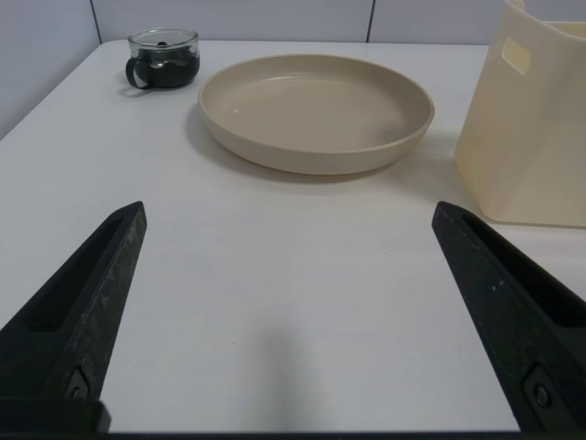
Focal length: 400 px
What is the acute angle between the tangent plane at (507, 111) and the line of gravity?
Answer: approximately 3 deg
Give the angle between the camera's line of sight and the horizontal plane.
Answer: approximately 41 deg
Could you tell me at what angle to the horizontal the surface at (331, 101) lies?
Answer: approximately 3 deg
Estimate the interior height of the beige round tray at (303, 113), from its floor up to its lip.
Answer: approximately 1.1 inches
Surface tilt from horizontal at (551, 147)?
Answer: approximately 88 deg
